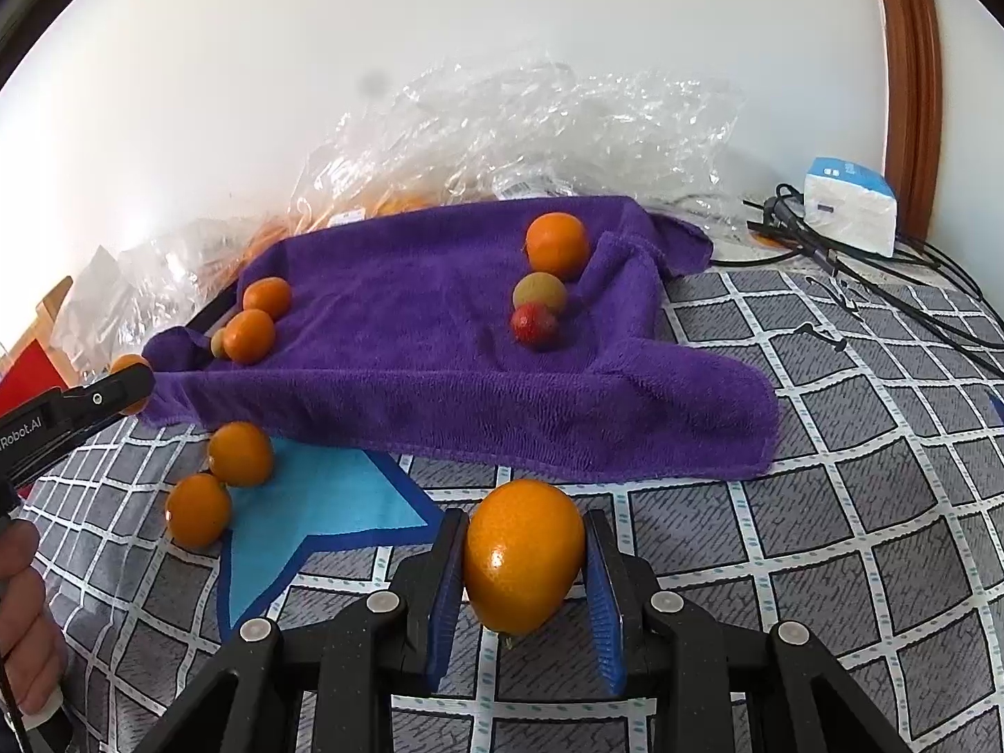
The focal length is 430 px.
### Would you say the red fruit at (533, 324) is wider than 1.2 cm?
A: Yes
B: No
A

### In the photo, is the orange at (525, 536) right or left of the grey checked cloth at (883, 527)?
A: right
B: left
B

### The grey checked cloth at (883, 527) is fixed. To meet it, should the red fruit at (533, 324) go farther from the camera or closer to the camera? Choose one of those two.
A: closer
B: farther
A

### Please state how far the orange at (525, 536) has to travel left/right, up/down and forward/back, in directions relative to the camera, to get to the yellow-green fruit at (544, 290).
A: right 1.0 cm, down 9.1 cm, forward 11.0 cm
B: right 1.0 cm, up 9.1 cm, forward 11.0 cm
B

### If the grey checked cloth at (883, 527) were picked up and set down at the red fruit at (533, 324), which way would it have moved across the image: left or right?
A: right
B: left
B

